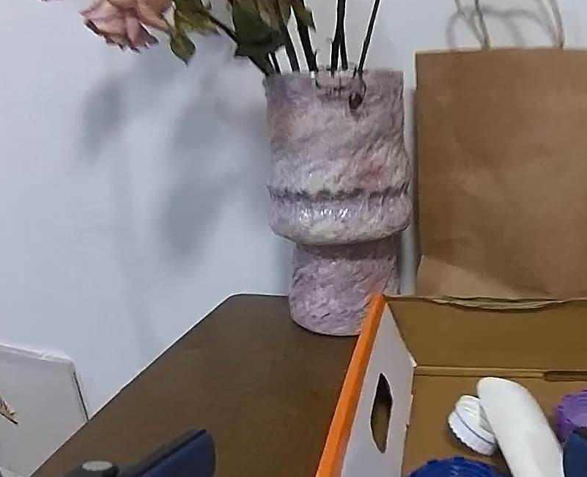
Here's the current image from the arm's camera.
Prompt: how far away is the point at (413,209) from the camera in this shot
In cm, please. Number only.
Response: 50.6

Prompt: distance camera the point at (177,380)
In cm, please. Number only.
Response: 45.5

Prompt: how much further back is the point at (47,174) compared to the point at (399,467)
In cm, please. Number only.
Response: 44.8

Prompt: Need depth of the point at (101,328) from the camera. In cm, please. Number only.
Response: 79.6

